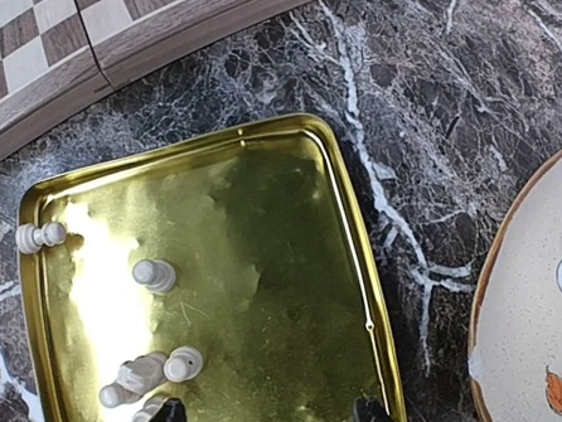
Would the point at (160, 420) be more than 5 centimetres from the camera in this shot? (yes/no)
yes

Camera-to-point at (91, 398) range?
roughly 19.2 centimetres

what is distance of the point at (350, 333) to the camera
roughly 19.7 centimetres

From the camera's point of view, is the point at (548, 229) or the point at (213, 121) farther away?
the point at (213, 121)

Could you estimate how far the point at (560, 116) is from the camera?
roughly 22.3 centimetres

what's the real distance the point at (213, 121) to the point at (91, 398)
roughly 16.1 centimetres

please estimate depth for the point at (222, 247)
roughly 20.9 centimetres

